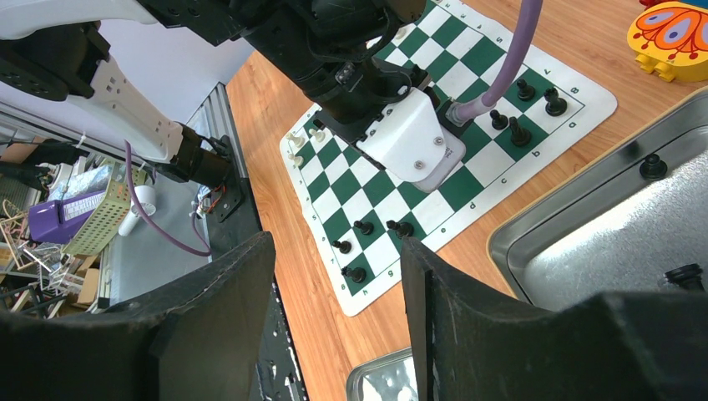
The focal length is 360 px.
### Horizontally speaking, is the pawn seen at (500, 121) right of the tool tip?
Yes.

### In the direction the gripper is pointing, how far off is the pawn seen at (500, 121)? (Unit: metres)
0.204 metres in the pointing direction.

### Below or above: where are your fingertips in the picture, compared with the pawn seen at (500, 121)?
In the picture, the fingertips are below the pawn seen at (500, 121).

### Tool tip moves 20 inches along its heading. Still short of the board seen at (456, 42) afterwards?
No.

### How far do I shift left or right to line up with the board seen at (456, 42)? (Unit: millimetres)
Maybe 133 millimetres to the right.

